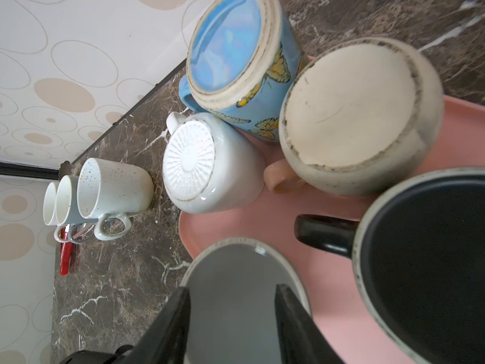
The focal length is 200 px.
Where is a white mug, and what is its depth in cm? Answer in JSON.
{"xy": [114, 187], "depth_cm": 31.3}
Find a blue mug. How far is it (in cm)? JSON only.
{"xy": [247, 58], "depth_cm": 12.9}
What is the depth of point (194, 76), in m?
0.157
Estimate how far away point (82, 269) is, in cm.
52.9
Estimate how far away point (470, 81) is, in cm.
15.1
